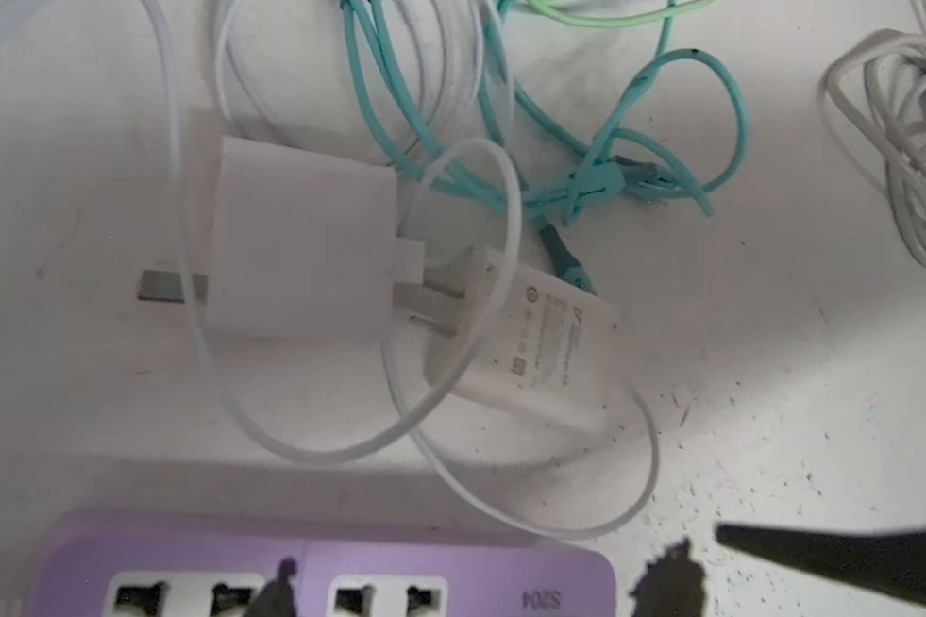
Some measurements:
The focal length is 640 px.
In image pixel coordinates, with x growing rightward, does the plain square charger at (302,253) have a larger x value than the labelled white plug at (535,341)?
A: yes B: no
B
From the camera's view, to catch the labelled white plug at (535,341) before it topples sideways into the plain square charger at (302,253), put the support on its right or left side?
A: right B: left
B
